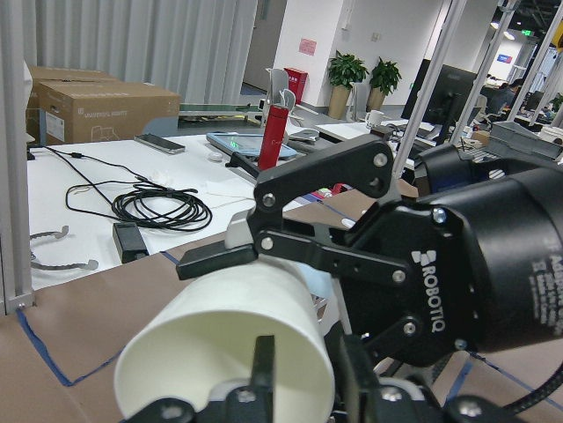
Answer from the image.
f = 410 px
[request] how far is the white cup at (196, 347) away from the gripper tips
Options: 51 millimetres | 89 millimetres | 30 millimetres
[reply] 51 millimetres
